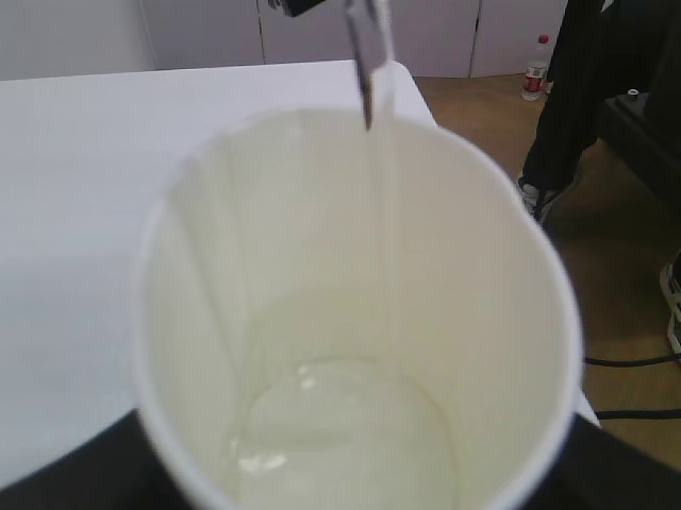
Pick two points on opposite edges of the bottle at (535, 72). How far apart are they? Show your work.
Physical size ≈ 21.4 cm
Opposite edges: (529, 99), (545, 36)
Apparent size = √((545 − 529)² + (99 − 36)²) = 65 px
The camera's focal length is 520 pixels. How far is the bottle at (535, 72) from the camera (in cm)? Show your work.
Distance = focal length × physical size / apparent size = 520 × 21.4 / 65 = 171.2 cm
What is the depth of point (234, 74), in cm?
48.5
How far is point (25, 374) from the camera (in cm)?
24.4
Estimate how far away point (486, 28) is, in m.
1.835
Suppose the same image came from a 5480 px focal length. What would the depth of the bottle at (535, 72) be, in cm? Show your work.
Distance = focal length × physical size / apparent size = 5480 × 21.4 / 65 = 1804.2 cm
